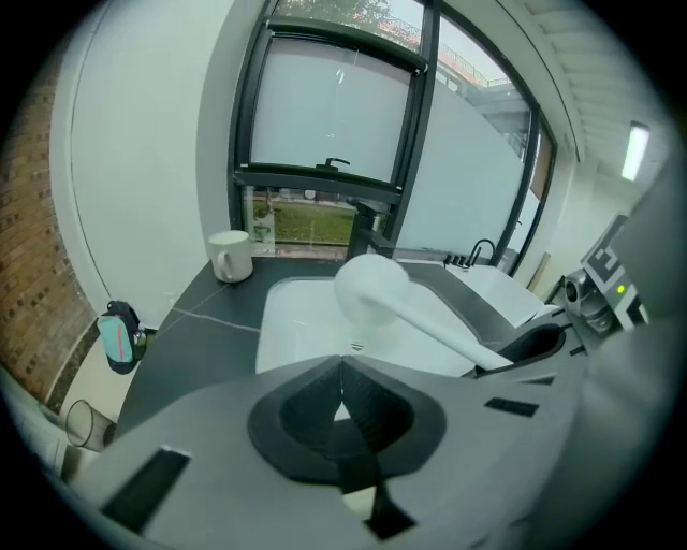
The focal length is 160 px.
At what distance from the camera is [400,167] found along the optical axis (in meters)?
0.823

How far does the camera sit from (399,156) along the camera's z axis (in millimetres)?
786

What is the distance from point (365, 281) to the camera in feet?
0.789

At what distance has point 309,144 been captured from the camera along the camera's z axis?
676 mm

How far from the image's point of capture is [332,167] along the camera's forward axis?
0.752m

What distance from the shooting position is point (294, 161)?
710 mm

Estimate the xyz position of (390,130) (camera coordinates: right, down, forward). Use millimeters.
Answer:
(241, -791, 688)

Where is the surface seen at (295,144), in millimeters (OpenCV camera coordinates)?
(-251, -660, 662)

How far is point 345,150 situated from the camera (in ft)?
2.374

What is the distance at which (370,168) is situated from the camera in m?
0.795

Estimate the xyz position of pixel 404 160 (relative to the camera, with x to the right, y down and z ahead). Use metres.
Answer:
(0.340, -0.675, 0.800)

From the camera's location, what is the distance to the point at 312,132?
64.5 cm
